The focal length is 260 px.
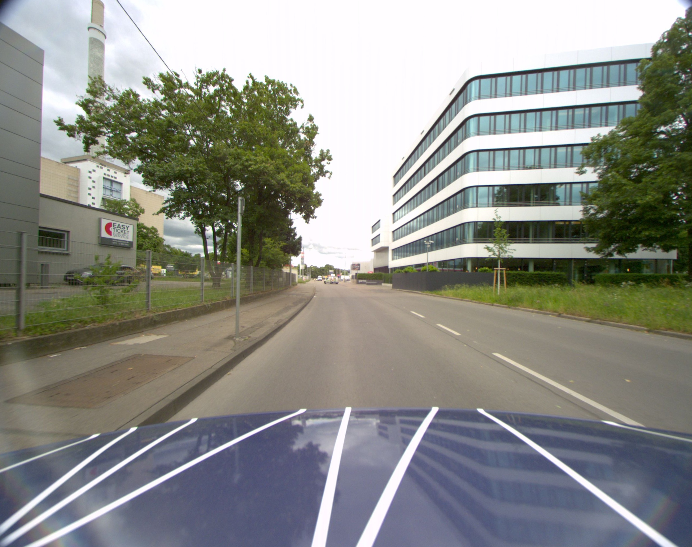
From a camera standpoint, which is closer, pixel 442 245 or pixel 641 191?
pixel 641 191

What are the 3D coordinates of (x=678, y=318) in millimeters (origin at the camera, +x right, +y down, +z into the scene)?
(8527, 1136, 6434)

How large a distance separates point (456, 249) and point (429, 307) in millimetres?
16243

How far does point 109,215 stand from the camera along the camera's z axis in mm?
20001

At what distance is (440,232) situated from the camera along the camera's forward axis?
31104 millimetres

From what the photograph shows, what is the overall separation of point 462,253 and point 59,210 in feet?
104

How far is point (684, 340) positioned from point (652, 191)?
11739 millimetres

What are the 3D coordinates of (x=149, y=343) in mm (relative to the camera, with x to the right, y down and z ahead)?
(-4317, 1538, 5700)

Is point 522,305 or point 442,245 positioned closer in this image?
point 522,305

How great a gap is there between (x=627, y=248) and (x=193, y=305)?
71.1ft

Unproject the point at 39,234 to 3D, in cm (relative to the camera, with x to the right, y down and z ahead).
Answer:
(-1633, -206, 1399)

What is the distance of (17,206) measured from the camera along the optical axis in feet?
43.0

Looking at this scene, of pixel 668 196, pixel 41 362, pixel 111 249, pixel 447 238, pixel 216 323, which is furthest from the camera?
pixel 447 238

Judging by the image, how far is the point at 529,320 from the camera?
9177mm

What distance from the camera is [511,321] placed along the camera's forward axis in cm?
909

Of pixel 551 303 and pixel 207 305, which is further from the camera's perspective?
pixel 551 303

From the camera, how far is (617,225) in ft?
46.1

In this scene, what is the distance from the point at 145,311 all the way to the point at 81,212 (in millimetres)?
18481

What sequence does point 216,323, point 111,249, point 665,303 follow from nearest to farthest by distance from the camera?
1. point 216,323
2. point 665,303
3. point 111,249

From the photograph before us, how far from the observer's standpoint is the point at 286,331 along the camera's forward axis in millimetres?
8120

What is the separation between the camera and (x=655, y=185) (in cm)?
1354

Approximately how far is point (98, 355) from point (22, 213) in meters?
15.4

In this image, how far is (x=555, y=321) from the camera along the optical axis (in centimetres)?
894
